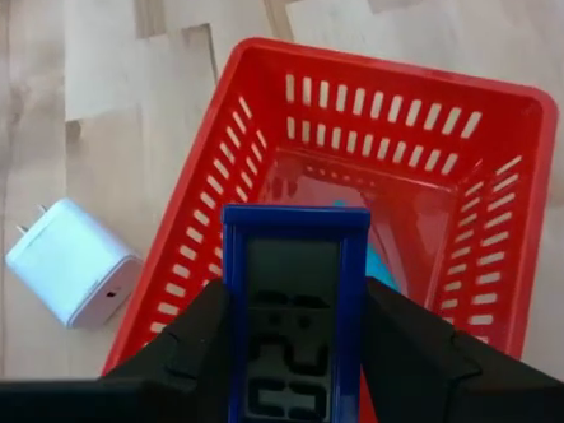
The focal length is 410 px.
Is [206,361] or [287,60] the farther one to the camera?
[287,60]

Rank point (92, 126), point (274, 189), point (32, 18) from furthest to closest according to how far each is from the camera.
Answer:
point (32, 18), point (92, 126), point (274, 189)

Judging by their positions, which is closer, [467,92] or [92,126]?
[467,92]

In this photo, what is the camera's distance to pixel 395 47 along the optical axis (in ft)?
0.70

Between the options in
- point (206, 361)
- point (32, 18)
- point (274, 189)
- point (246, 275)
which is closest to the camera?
point (206, 361)

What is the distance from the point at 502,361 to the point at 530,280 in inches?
2.69

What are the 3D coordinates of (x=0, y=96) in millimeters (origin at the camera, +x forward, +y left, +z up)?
(229, 162, 66)

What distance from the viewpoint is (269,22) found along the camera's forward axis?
0.741ft

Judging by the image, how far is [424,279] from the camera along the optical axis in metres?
0.18

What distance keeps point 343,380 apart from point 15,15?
11.21 inches

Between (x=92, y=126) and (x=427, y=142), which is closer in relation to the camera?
(x=427, y=142)

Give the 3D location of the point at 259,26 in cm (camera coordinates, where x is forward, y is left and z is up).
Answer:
(22.6, 1.3, 10.1)

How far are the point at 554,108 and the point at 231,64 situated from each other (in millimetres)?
108

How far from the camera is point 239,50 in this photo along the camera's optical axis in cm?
15.1

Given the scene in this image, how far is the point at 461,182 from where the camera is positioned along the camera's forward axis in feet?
0.59

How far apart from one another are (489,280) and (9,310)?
0.21 metres

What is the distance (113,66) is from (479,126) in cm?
18.8

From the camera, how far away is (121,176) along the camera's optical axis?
0.675 feet

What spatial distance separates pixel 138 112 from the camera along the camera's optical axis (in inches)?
8.52

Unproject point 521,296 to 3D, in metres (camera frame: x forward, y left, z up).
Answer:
(0.120, -0.068, -0.024)

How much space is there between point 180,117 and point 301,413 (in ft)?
0.54

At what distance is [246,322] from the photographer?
9.1 centimetres

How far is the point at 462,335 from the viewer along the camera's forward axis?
2.89 inches
